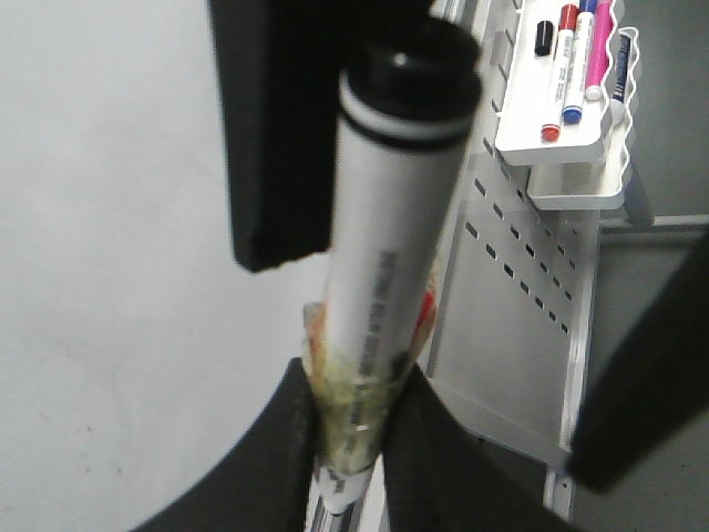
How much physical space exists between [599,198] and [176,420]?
43.8 cm

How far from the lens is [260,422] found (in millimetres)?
86

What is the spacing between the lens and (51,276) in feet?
0.591

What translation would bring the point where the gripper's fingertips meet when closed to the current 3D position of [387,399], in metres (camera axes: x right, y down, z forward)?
(0.006, -0.007, -0.024)

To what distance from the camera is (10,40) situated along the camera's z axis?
172mm

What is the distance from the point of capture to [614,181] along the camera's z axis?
1.702ft

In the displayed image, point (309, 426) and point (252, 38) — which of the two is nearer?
point (252, 38)

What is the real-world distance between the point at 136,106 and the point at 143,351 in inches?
3.60

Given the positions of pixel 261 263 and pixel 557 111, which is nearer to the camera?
pixel 261 263

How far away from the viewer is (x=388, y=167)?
0.058 m

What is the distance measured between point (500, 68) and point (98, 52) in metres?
0.389

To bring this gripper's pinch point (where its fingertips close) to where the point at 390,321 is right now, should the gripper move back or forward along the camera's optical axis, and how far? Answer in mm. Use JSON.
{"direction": "back", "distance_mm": 38}

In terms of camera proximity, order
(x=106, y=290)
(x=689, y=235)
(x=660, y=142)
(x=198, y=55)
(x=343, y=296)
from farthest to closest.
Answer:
(x=660, y=142) > (x=689, y=235) > (x=198, y=55) > (x=106, y=290) > (x=343, y=296)

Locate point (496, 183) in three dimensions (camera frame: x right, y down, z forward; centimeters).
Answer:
(12.6, -5.4, 48.6)

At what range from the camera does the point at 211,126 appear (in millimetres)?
232

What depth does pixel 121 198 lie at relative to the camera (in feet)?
0.653

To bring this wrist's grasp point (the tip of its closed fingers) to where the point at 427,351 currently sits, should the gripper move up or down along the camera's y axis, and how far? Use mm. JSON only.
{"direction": "down", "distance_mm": 41}

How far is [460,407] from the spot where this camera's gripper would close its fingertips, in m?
0.307

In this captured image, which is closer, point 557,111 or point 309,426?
point 309,426

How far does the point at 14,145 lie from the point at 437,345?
0.956ft

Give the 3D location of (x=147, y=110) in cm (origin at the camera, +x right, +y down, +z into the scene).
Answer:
(-7.9, -5.1, 20.8)

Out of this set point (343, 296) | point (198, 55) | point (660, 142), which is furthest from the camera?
point (660, 142)

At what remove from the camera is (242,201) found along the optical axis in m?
0.068

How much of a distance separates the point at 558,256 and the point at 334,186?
1.985 feet

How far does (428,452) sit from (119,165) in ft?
0.540

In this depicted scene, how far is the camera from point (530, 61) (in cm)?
52.3

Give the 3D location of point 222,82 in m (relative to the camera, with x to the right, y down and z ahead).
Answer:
(-0.015, -0.018, 0.062)
